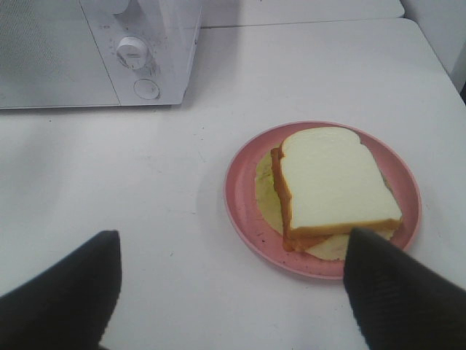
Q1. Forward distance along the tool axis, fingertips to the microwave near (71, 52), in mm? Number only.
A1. 395

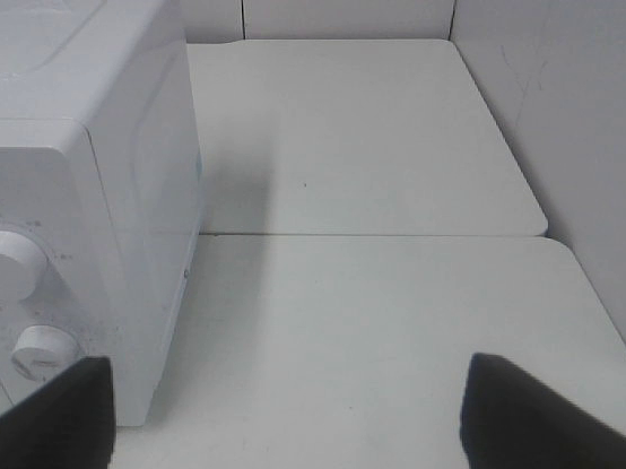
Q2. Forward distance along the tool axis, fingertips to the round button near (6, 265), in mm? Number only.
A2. 179

